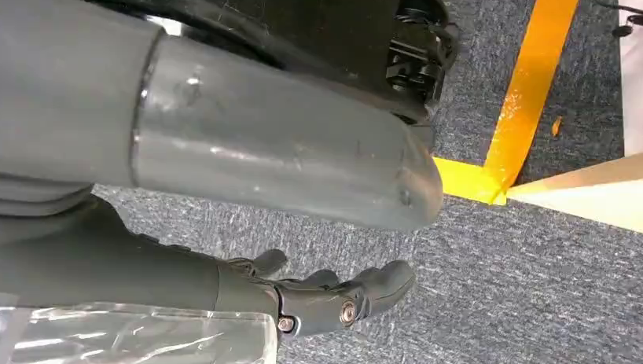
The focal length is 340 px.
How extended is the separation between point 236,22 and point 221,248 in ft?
2.293

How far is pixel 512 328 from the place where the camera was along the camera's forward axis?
58.2 centimetres

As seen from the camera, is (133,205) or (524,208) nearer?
(524,208)

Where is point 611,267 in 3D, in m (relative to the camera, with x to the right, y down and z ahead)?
(0.471, 0.140, 0.543)

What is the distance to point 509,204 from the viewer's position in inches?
23.28

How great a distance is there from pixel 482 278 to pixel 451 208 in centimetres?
13.5

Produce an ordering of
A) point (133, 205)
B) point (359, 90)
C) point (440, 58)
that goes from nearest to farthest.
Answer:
point (359, 90), point (440, 58), point (133, 205)

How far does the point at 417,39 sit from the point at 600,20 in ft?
1.767

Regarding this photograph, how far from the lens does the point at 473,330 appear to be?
1.980 ft

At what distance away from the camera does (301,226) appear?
0.724 metres

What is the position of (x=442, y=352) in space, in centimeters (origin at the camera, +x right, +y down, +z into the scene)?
(22.3, 31.6, 62.0)

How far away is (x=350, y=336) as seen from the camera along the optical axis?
0.680m

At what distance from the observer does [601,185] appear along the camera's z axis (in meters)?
0.202

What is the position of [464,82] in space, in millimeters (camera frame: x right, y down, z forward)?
(263, -183, 622)

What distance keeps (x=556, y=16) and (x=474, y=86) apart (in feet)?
0.549

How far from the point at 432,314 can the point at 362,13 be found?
584 millimetres

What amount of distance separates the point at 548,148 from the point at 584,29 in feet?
0.665

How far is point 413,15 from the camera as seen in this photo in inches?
9.53

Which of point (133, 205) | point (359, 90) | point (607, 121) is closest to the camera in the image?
point (359, 90)

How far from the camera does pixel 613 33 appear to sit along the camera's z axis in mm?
489

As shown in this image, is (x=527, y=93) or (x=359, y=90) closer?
(x=359, y=90)

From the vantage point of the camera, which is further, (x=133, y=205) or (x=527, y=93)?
(x=133, y=205)

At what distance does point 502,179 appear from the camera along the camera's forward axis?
1.954ft
